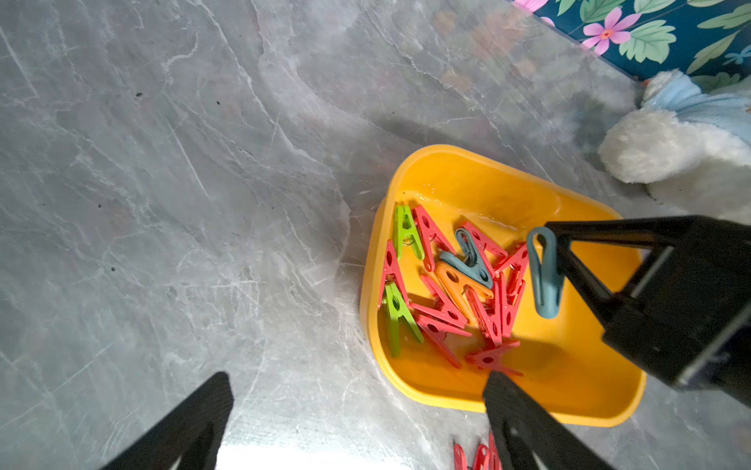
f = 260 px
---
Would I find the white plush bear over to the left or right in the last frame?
right
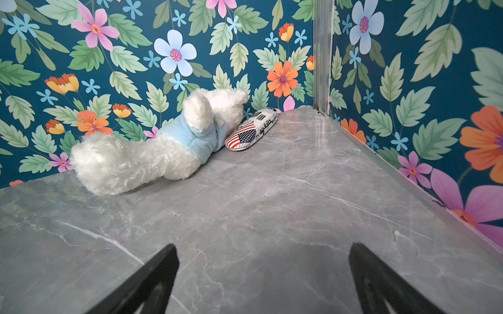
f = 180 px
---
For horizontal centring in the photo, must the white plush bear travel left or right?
right
